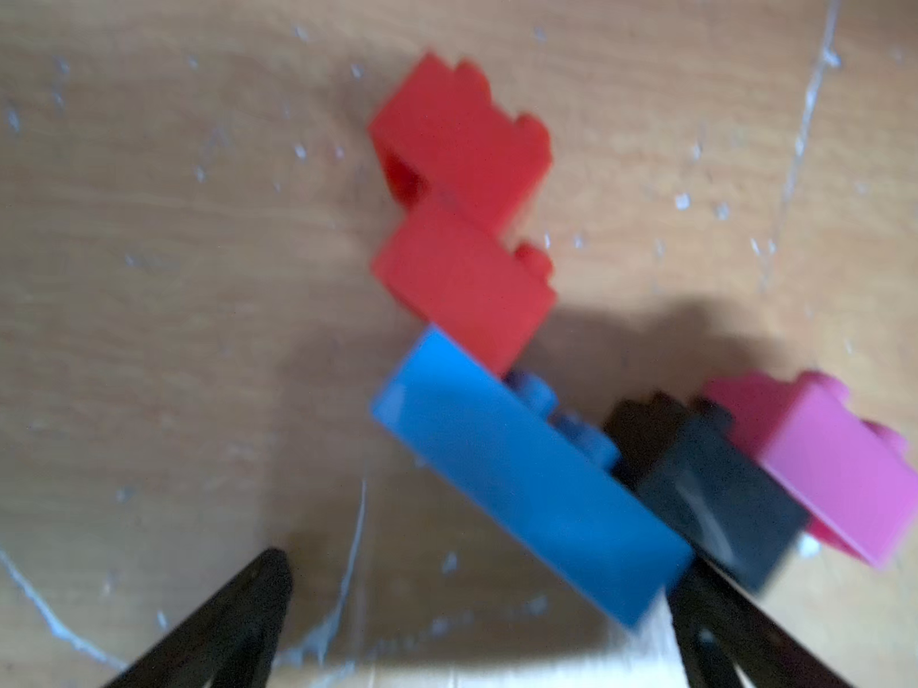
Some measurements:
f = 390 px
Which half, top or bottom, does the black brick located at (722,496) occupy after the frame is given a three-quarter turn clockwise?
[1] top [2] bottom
1
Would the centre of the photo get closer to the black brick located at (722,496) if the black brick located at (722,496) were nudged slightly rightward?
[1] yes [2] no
2
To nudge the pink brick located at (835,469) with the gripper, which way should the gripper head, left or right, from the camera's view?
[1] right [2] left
1
